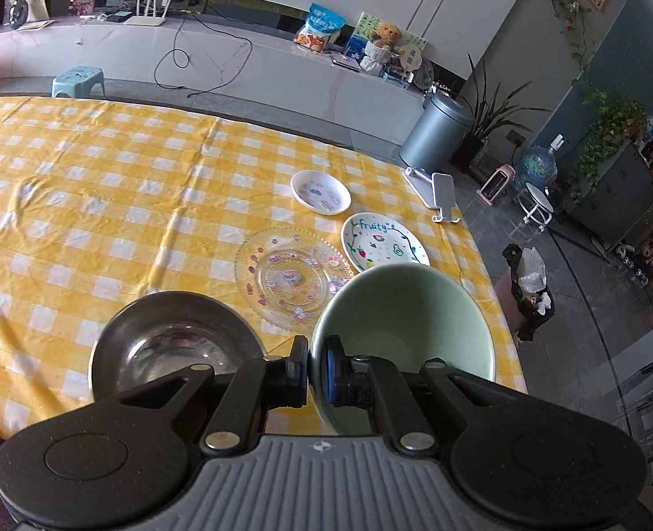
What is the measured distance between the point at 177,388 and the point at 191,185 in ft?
1.326

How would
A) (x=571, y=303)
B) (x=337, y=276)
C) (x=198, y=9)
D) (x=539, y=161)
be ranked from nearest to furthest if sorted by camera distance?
(x=337, y=276) < (x=198, y=9) < (x=571, y=303) < (x=539, y=161)

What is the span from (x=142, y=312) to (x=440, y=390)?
20.7cm

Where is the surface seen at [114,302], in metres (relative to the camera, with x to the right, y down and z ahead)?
(-0.218, 0.038, 0.290)

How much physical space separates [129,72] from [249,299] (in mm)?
1555

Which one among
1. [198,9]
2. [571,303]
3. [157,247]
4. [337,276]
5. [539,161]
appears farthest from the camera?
[539,161]

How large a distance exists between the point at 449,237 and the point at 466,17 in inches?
63.03

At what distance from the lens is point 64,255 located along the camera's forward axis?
0.954 feet

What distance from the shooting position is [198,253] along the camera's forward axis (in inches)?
14.48

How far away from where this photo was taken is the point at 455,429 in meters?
0.068

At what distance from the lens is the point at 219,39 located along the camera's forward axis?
46.92 inches

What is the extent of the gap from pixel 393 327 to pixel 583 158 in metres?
2.747

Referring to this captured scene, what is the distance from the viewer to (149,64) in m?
1.200

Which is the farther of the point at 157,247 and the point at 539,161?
the point at 539,161

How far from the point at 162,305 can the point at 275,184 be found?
318 millimetres

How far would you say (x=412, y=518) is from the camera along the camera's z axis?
39 mm

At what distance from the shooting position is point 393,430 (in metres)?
0.063

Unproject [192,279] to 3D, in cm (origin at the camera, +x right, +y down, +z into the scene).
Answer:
(-14.8, 1.5, 34.5)

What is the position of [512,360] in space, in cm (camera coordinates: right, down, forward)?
(29.7, 15.1, 45.5)

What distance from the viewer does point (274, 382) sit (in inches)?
3.90

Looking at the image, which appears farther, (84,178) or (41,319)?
(84,178)

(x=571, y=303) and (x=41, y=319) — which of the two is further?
(x=571, y=303)

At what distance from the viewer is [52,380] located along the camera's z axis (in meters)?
0.215
